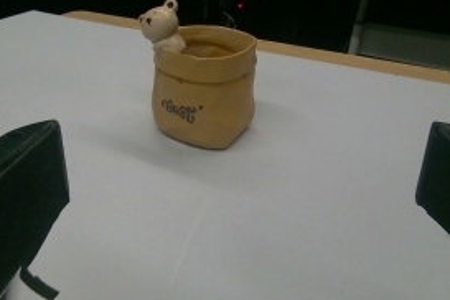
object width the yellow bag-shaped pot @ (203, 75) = 0.075 meters
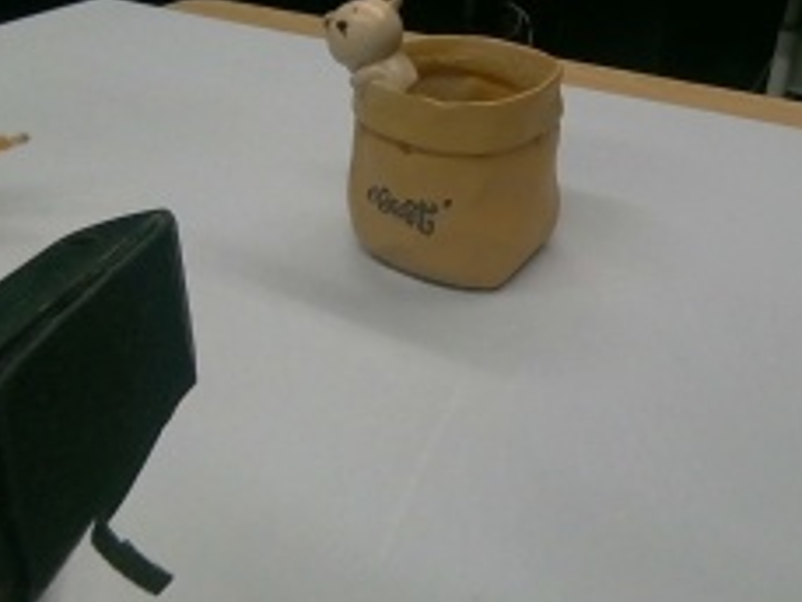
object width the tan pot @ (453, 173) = 0.076 meters
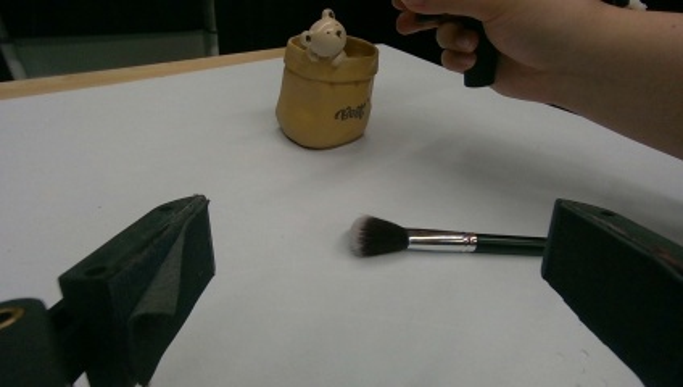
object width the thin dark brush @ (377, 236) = 0.020 meters
